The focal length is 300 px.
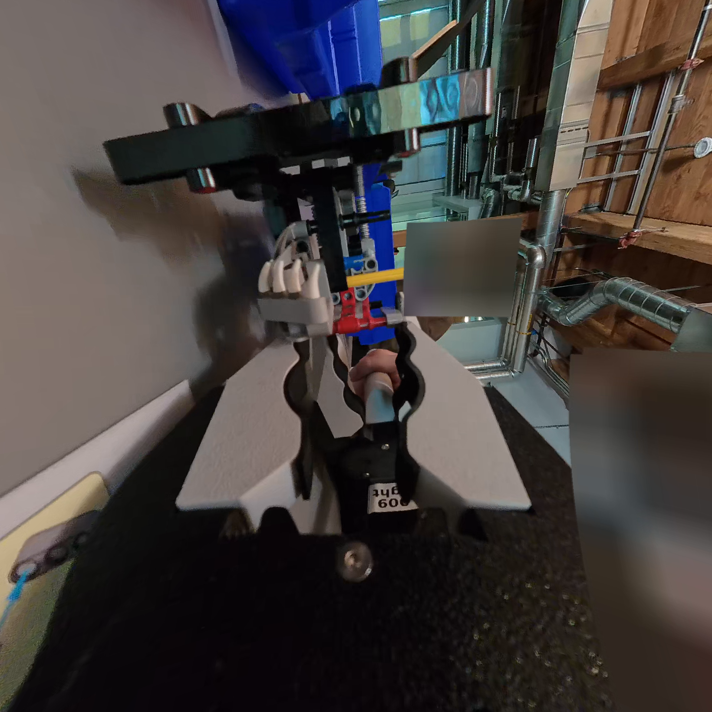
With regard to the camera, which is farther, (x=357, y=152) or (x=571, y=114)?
(x=571, y=114)

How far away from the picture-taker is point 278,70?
0.244m

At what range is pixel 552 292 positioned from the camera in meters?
3.646

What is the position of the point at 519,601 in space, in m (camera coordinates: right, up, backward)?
(0.025, -0.037, -0.045)

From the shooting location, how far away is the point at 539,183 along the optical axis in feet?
10.242

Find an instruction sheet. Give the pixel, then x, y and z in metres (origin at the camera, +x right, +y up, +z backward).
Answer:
[42,520], at (-0.061, -0.032, -0.058)

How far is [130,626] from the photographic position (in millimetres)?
43

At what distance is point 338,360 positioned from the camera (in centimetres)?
18.3

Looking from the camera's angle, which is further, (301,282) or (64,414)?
(301,282)

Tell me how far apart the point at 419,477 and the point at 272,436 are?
0.124ft

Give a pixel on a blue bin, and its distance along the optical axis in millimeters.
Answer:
[308, 46], 182 millimeters

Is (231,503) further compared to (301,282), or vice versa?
(301,282)

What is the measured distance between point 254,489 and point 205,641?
0.025m

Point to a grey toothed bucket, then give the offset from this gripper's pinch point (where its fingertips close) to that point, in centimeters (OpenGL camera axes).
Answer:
(293, 296), offset (-2.2, 0.6, 5.0)

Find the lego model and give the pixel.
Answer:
(327, 269)

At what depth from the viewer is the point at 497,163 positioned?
469.3 cm

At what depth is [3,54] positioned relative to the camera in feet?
0.200

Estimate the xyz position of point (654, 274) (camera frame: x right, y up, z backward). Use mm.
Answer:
(2852, 777, -2852)

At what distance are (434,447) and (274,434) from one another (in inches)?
1.61

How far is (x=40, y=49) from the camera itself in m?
0.068

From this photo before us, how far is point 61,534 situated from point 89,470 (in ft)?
0.042
